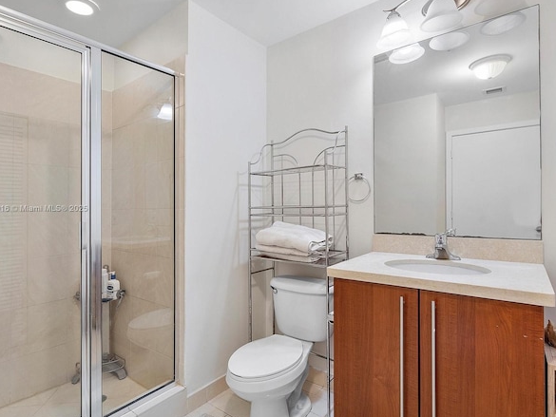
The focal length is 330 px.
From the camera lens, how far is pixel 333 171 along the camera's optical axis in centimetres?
205

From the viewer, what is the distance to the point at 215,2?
1.86m

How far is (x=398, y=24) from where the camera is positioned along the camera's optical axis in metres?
1.68

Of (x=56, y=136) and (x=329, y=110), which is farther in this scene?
(x=329, y=110)

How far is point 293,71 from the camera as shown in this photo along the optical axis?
226 centimetres

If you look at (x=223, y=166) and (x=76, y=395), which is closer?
(x=76, y=395)

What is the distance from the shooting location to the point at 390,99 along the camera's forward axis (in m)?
1.85

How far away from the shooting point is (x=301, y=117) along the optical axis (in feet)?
7.24

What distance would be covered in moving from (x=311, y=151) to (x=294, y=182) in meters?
0.24

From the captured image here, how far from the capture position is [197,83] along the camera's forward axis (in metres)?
1.88

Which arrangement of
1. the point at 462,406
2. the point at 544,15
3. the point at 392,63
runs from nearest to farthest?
the point at 462,406, the point at 544,15, the point at 392,63

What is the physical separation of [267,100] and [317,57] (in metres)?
0.47

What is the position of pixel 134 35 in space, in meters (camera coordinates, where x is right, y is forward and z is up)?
(-0.97, 2.18, 1.17)

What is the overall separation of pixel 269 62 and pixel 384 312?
1916 millimetres

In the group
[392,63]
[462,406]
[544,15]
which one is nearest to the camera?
[462,406]

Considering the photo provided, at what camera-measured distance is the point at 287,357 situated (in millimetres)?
1635

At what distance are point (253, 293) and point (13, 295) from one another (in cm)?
133

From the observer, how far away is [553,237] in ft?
4.71

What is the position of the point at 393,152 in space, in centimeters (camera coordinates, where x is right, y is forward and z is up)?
(64, 184, 31)

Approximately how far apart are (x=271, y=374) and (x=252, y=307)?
0.78 metres

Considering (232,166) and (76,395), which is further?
(232,166)

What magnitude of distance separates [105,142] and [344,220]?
4.61 ft

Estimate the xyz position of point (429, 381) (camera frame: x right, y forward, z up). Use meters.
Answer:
(0.55, 1.20, -0.63)
